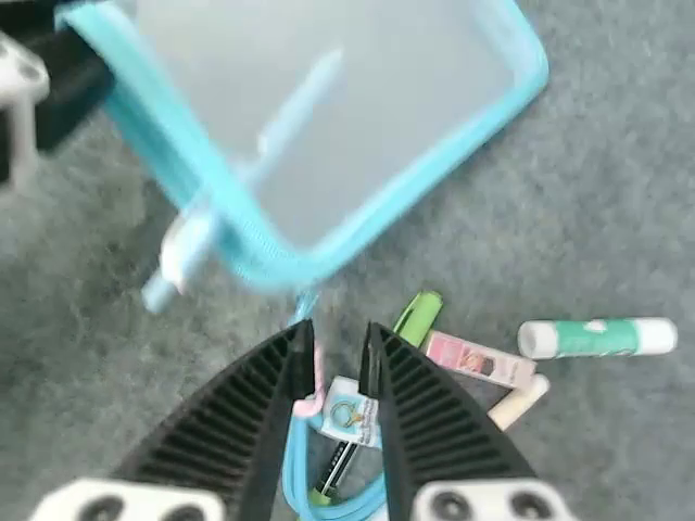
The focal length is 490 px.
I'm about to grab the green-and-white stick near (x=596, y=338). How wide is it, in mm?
19 millimeters

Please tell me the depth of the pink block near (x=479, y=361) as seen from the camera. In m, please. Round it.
0.25 meters

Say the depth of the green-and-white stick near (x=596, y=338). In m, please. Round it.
0.26 meters

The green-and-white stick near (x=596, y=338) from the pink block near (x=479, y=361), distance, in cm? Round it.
6 centimeters

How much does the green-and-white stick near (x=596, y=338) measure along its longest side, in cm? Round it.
9 centimeters

